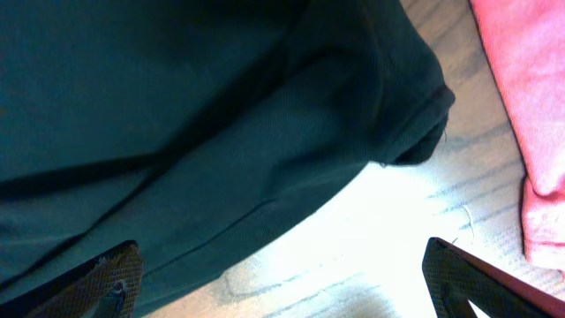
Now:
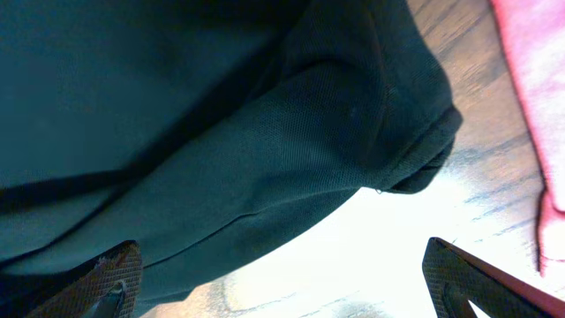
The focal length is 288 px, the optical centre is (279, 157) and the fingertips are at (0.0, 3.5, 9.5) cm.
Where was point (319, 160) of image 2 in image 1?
[329, 140]
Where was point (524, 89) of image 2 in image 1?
[503, 81]
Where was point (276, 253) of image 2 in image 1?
[291, 233]
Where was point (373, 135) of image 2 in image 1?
[375, 113]
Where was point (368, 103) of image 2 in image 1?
[369, 85]
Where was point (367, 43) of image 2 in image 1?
[364, 32]
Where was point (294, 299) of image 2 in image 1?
[296, 283]
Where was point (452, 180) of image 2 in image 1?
[440, 166]
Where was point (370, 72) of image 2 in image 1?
[368, 57]
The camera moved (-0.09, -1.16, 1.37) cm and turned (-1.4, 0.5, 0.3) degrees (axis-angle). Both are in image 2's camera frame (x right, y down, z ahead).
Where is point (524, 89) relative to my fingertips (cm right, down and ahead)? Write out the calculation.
Match in image 1: (503, 81)
Lens distortion: small
Without the rotation = (503, 81) rotated by (1.4, -0.5, -0.3) degrees = (500, 73)
Disparity in x = 500 - 524 = -24 px
Pixels from centre = 500 - 279 = 221 px
Depth = (focal length * move right - pixels from centre * move ahead) / disparity = (288 * (-0.09) - 221 * 1.37) / (-24) = (-25.92 - 302.77) / (-24) = -328.69 / (-24) = 13.7 cm
Right of the camera: about 11.8 cm
Down from the camera: about -3.3 cm
Offset = (right, down, depth) - fingertips = (11.8, -3.3, 13.7) - (0.0, 3.5, 9.5) = (11.8, -6.8, 4.2) cm
Between the fingers? no
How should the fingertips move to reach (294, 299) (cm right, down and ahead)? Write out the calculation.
Match in image 1: (296, 283)
Lens distortion: small
Without the rotation = (296, 283) rotated by (1.4, -0.5, -0.3) degrees = (294, 275)
Disparity in y = 275 - 299 = -24 px
Pixels from centre = 275 - 157 = 118 px
Depth = (focal length * move down - pixels from centre * move ahead) / disparity = (288 * (-1.16) - 118 * 1.37) / (-24) = (-334.08 - 161.66) / (-24) = -495.74 / (-24) = 20.7 cm
Right of the camera = (x - centre x) * depth / focal length = (294 - 279) * 20.7 / 288 = 1.1 cm
Down from the camera = (y - centre y) * depth / focal length = (299 - 157) * 20.7 / 288 = 10.2 cm
Offset = (right, down, depth) - fingertips = (1.1, 10.2, 20.7) - (0.0, 3.5, 9.5) = (1.1, 6.7, 11.2) cm
Between the fingers? no
